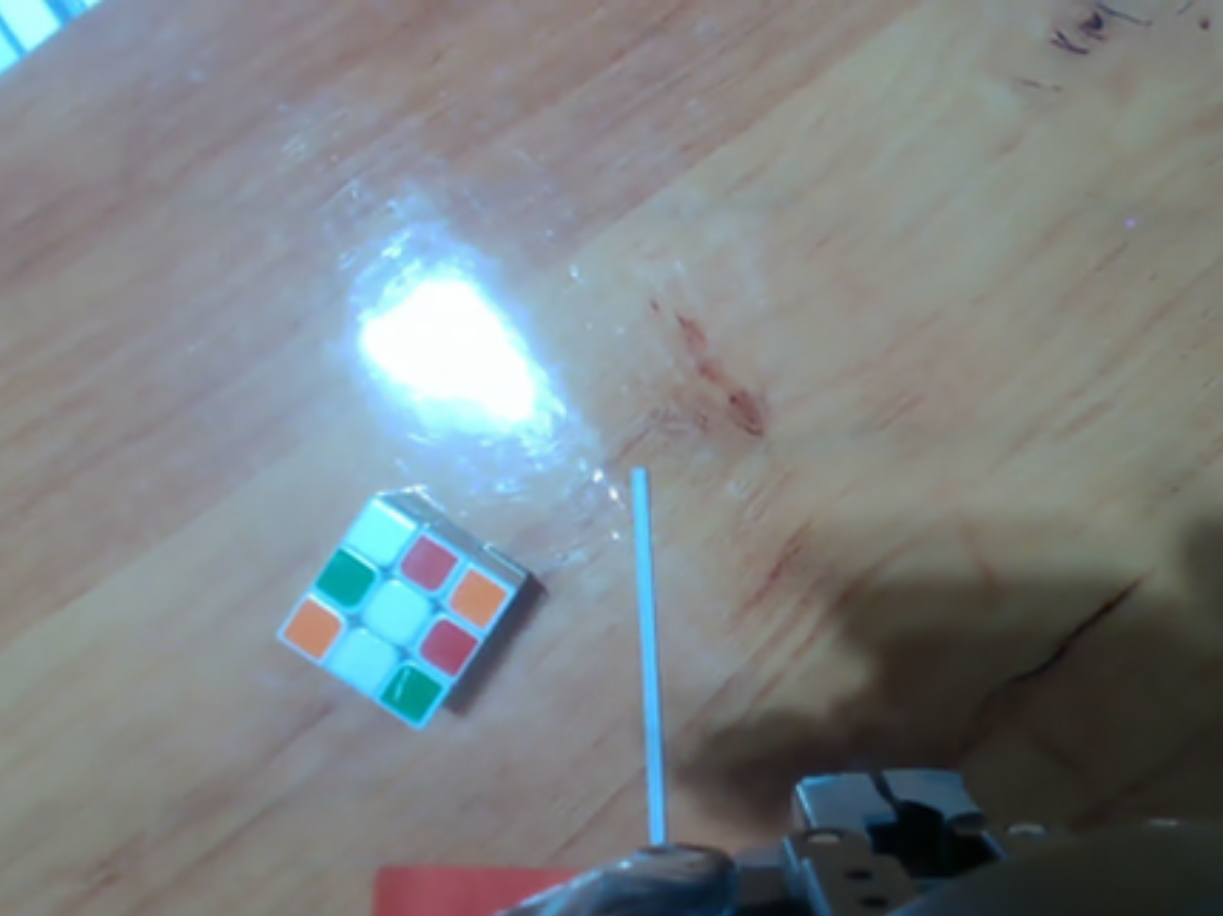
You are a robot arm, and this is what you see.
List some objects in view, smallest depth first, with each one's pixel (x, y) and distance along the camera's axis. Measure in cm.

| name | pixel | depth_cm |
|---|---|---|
| red square | [447, 647] | 40.4 |
| rubik's cube | [410, 601] | 40.4 |
| red square | [428, 564] | 40.4 |

